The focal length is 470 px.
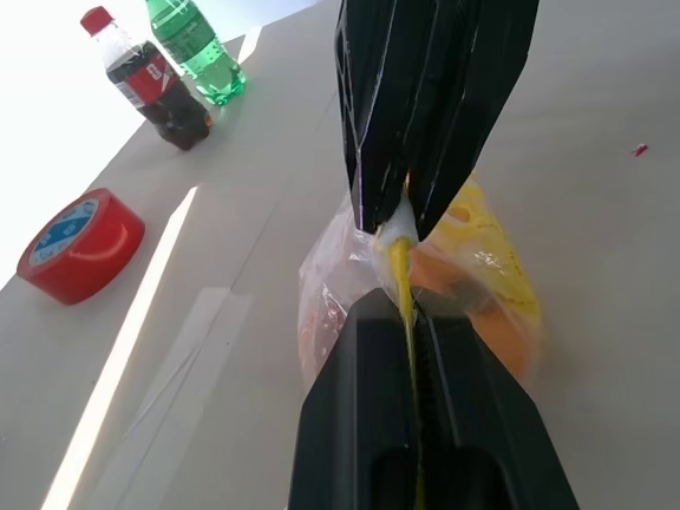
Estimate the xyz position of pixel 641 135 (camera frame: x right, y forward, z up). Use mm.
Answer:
(152, 230, 61)

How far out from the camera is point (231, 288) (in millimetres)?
329

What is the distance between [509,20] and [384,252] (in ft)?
0.15

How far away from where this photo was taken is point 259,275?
322mm

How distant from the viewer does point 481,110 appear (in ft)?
0.26

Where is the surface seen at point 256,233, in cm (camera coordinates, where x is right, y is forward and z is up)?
(-6.4, 36.1, 1.6)

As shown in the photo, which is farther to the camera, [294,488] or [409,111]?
[409,111]

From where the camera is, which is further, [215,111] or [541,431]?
[215,111]

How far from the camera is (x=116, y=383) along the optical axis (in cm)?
32.6

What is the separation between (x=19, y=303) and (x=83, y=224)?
158mm

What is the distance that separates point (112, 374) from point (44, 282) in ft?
0.52

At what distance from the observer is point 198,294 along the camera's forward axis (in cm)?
34.6

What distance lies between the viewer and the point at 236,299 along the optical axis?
31.7 cm

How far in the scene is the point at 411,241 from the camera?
0.09 meters

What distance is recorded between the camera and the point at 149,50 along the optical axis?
0.49 m

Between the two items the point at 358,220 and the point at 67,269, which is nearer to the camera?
the point at 358,220

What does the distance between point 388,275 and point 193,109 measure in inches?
19.93
